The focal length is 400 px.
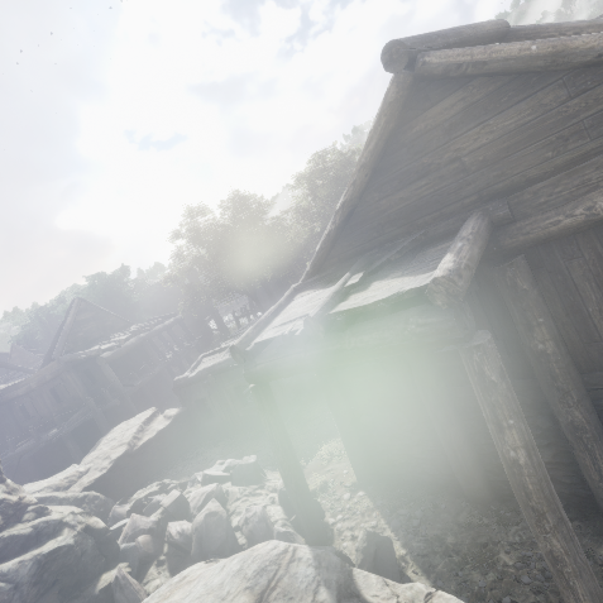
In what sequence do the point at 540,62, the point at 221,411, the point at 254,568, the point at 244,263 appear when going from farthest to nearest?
the point at 244,263
the point at 221,411
the point at 254,568
the point at 540,62

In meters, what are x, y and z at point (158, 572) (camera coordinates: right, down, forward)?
(-3.04, 5.68, 8.52)

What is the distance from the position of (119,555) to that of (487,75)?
11539mm

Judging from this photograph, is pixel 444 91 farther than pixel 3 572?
No

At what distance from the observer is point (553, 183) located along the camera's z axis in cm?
591

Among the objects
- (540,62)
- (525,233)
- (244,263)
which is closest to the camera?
(540,62)

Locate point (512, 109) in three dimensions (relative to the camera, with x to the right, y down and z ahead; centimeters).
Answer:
(292, -270, 580)

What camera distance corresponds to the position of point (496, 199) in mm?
6472

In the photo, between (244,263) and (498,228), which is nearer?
(498,228)

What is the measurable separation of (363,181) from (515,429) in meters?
4.58

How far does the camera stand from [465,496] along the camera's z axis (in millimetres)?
8187

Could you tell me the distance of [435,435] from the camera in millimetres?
8428

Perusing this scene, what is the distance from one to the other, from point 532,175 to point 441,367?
3552mm

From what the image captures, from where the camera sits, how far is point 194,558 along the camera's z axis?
8.44 meters

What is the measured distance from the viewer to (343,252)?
8.52m

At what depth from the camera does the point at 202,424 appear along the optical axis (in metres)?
17.1

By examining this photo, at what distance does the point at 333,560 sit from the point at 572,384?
170 inches

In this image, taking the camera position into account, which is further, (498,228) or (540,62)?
(498,228)

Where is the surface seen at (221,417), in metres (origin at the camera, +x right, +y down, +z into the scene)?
(-3.33, 4.75, 16.58)

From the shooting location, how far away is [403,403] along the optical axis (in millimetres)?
8629

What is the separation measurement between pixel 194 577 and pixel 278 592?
191cm

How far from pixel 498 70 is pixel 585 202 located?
2.14m

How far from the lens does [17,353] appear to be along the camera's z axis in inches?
1813
